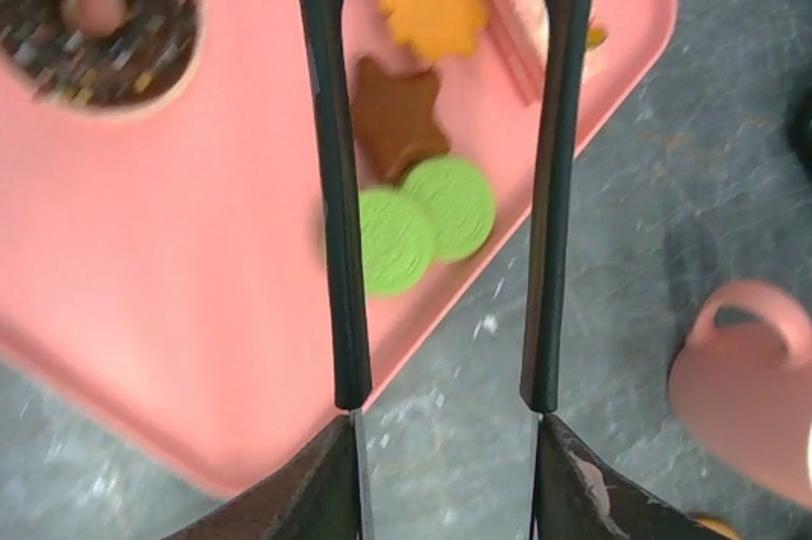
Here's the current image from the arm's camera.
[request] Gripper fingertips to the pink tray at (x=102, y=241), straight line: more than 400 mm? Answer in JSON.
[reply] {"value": false}
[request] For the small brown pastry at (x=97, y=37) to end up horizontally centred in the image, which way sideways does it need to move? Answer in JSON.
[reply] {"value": "right"}
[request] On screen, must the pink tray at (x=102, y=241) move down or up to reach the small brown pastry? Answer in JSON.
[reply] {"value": "up"}
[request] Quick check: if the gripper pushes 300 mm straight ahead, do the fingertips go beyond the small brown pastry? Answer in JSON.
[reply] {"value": true}
